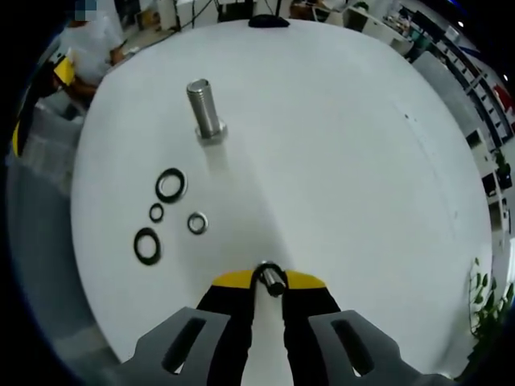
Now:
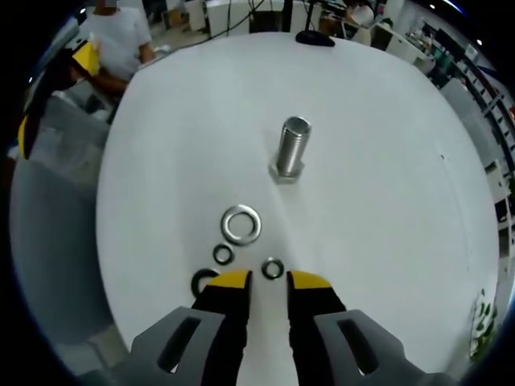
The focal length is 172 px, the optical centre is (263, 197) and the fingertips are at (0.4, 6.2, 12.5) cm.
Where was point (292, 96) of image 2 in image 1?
[247, 77]
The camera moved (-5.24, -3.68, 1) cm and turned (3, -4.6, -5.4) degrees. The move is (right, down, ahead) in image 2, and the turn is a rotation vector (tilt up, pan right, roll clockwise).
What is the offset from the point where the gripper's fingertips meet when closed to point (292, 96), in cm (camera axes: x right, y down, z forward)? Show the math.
In image 1: (247, 77)
Lens distortion: too large to triangulate
Depth by eye ~ 19.9 cm
Right of the camera ~ 3.9 cm
Down from the camera ~ -13.6 cm
From the fingertips = (right, down, depth) - fingertips = (3.9, -13.6, 19.9) - (0.4, 6.2, 12.5) = (3.5, -19.8, 7.4) cm
Would closing now pinch that exact spot? no
